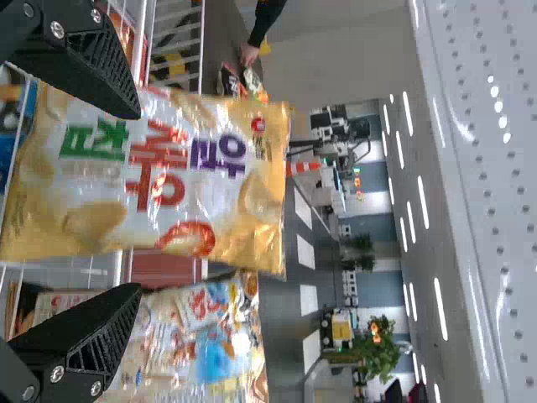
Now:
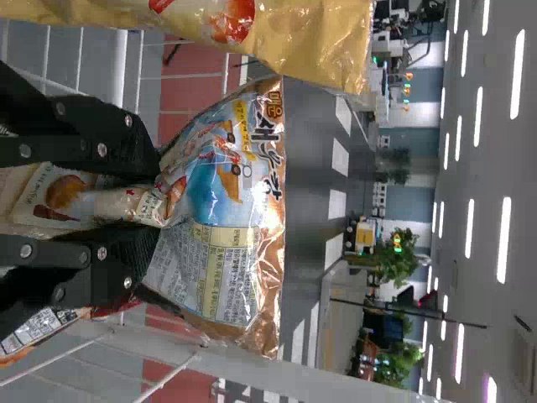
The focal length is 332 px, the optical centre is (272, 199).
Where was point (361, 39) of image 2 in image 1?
[277, 243]
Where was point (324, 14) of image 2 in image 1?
[254, 236]
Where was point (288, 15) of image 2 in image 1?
[234, 240]
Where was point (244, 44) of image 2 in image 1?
[209, 257]
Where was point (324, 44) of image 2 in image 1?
[257, 250]
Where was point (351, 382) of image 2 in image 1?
out of view
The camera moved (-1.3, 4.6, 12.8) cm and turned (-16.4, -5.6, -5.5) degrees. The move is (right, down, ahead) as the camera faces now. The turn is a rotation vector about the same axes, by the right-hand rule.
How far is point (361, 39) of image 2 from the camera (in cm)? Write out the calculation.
In image 1: (277, 243)
Lens distortion: small
Corrected for the turn = (277, 243) rotated by (16.4, 5.6, 5.5) degrees = (310, 149)
Shift in y = 149 − 39 = 110 px
Pixels from centre = 149 − 199 = -50 px
Depth = (focal length × move down − pixels from centre × move ahead) / shift = (332 × 4.6 − (-50) × 12.8) / 110 = (1527.2 − (-640)) / 110 = 2167.2 / 110 = 19.7 cm
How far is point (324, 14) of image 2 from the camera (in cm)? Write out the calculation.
In image 1: (254, 236)
Lens distortion: small
Corrected for the turn = (254, 236) rotated by (16.4, 5.6, 5.5) degrees = (288, 140)
Shift in y = 140 − 14 = 126 px
Pixels from centre = 140 − 199 = -59 px
Depth = (focal length × move down − pixels from centre × move ahead) / shift = (332 × 4.6 − (-59) × 12.8) / 126 = (1527.2 − (-755.2)) / 126 = 2282.4 / 126 = 18.1 cm
